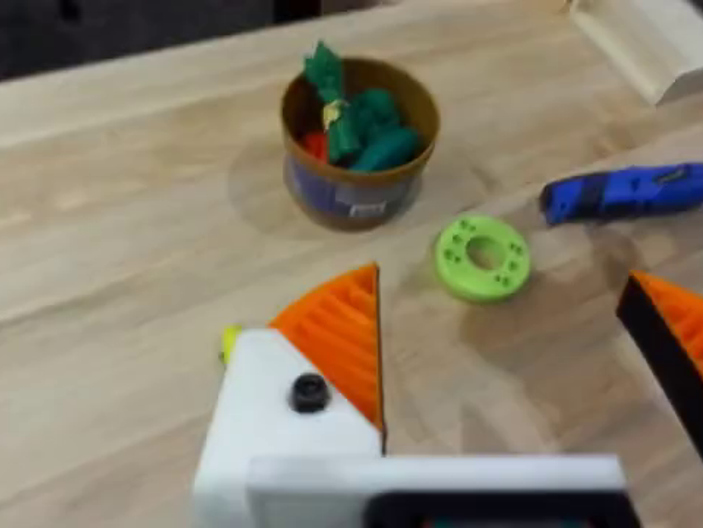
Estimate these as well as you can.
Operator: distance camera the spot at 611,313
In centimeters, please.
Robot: 50
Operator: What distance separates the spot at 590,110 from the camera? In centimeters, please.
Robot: 66
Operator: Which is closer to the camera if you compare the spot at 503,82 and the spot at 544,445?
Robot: spot at 544,445
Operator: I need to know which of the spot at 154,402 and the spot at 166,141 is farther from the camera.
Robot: spot at 166,141
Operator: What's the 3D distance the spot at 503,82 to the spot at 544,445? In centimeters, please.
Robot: 46
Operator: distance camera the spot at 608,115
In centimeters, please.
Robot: 66
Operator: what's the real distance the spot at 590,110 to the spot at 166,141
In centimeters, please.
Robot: 51
